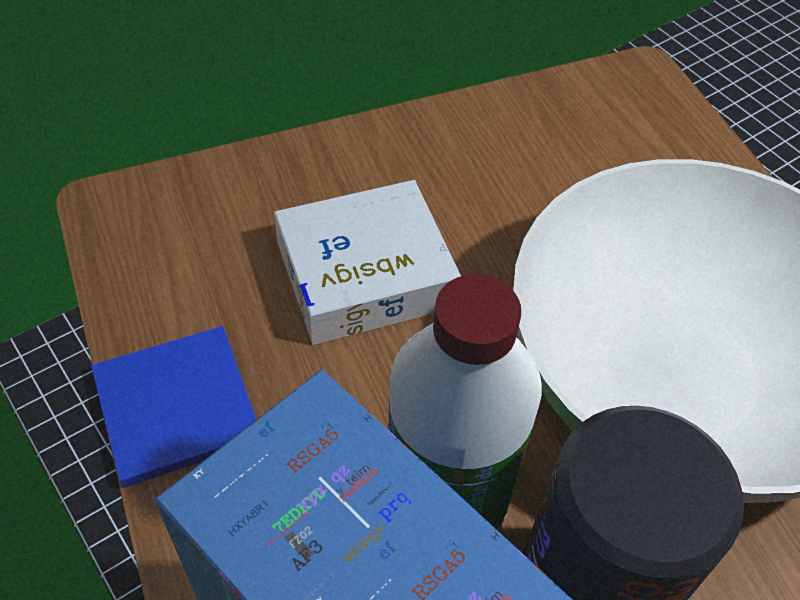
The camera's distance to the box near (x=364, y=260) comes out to 50.0 cm.
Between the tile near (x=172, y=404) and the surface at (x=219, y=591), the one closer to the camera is the surface at (x=219, y=591).
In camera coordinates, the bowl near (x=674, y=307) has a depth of 51.7 cm.
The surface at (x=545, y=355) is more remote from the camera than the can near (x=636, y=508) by 15.4 cm.
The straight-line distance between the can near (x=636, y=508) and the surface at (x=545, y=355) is 16.0 cm.
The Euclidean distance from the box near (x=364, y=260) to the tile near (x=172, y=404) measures 12.5 cm.
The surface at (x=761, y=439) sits 46.7 cm from the camera.
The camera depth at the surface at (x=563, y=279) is 50.2 cm.
